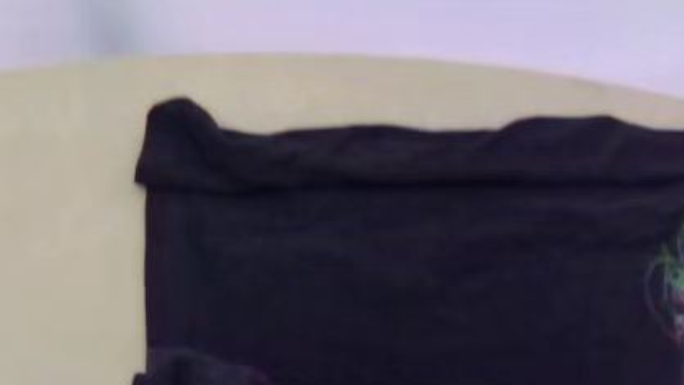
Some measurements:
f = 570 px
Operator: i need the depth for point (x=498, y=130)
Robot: 45.4 centimeters
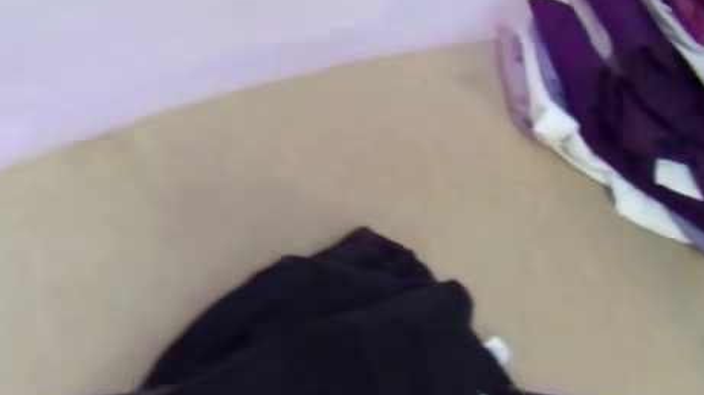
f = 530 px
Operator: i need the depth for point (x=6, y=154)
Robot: 33.1 centimeters
